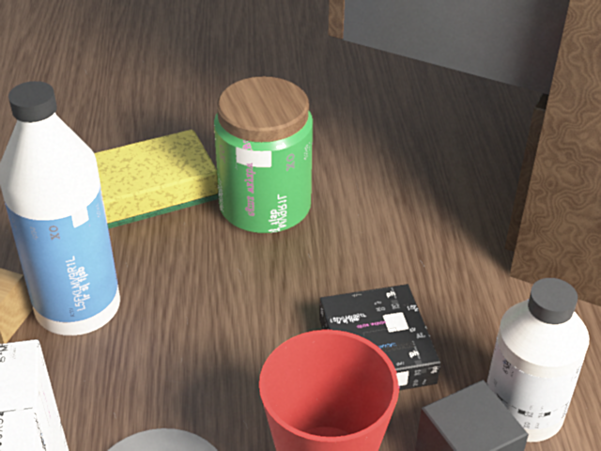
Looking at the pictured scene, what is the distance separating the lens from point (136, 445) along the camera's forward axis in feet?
2.239

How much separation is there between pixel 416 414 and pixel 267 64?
475mm

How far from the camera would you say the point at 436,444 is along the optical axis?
0.650 m

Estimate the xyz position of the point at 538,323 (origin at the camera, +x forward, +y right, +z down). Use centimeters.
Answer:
(63.3, 15.6, 6.4)

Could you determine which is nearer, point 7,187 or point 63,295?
point 7,187

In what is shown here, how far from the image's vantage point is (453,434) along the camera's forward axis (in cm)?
63.5

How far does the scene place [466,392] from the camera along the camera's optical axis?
66.1cm

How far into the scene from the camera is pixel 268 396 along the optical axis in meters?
0.625

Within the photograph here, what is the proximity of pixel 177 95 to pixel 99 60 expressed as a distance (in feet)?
0.366

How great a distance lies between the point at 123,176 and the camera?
855 mm

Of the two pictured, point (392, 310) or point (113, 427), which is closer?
point (113, 427)

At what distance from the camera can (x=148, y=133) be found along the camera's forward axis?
37.54 inches

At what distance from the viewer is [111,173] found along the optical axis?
33.77 inches

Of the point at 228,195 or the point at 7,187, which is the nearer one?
the point at 7,187

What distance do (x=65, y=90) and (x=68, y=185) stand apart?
0.366 metres

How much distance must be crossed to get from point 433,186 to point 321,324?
20.4 centimetres

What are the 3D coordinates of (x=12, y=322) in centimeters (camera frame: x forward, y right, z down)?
(75.7, -22.5, 7.6)

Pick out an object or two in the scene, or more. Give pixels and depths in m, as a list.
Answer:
- cup (328,393): 0.677 m
